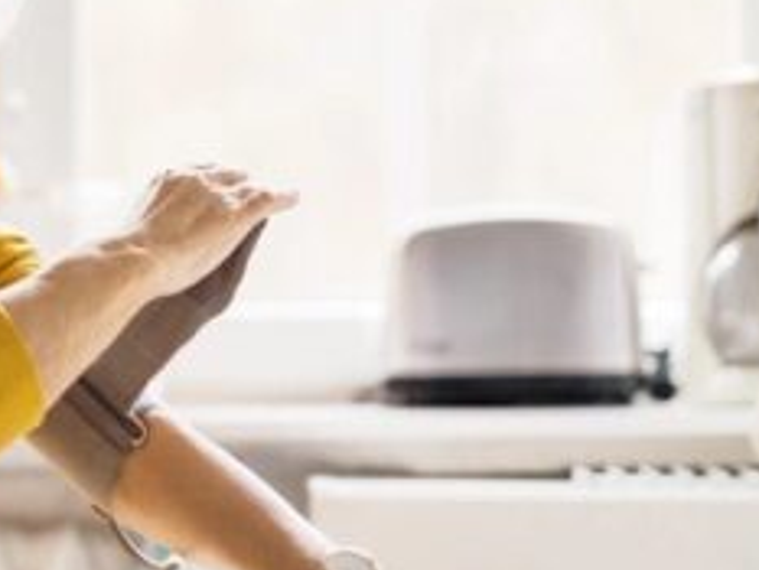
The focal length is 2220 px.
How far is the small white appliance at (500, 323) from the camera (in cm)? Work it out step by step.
Edge pixels: (391, 315), (639, 315)
Real span ≈ 25.7 cm
Span in pixels = 639 - 391 = 248 px
Depth = focal length · real span / span in pixels = 2220 · 25.7 / 248 = 230.1 cm
